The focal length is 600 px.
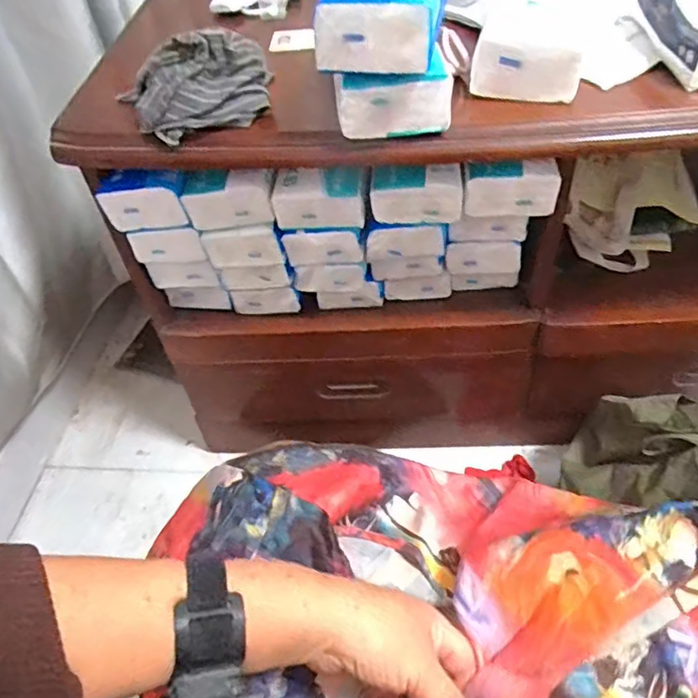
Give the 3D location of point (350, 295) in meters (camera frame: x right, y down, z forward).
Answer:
(0.002, -0.067, 0.753)

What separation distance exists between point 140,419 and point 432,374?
1.687ft

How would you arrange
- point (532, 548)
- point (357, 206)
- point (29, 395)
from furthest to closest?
point (29, 395)
point (357, 206)
point (532, 548)

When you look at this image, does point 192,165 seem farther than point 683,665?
Yes

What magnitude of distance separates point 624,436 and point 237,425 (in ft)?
1.89

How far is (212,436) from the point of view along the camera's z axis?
97.7cm

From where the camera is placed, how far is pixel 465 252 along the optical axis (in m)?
0.69

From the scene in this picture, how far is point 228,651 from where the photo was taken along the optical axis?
0.993 ft

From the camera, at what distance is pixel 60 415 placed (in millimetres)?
1012

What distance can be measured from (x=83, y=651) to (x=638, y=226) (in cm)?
79.8

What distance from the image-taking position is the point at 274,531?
0.43m

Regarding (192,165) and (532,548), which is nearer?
(532,548)

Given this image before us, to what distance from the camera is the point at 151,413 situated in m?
1.04

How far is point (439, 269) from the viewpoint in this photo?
0.72 m

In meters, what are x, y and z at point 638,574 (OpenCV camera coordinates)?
(0.166, 0.129, 0.341)

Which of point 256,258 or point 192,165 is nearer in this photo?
point 192,165

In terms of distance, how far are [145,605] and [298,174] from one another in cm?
43.4

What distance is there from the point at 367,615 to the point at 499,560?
0.349 ft

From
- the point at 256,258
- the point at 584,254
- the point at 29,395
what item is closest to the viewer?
the point at 256,258

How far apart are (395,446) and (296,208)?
0.50m

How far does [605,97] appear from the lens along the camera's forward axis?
529 mm

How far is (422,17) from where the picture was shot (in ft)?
1.36

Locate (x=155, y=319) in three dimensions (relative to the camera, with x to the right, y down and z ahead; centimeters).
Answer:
(-26.2, -3.9, 80.6)
